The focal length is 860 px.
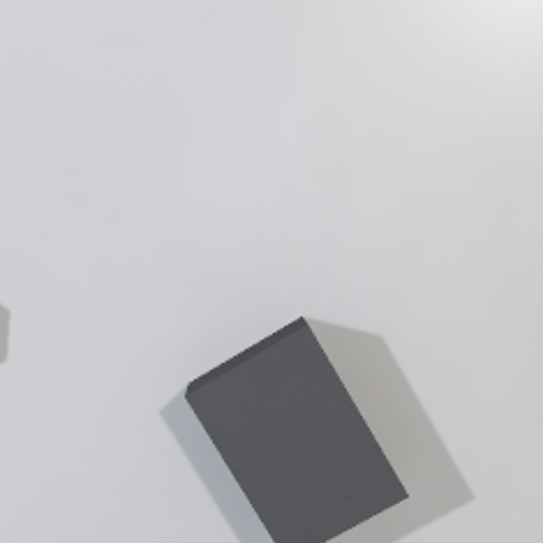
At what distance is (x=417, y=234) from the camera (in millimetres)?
256

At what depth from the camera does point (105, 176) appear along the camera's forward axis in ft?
0.82

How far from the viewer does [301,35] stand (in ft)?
0.82

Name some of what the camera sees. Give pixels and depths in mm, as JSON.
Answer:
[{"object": "block", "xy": [294, 440], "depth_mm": 236}]

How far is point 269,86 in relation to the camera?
0.825 ft
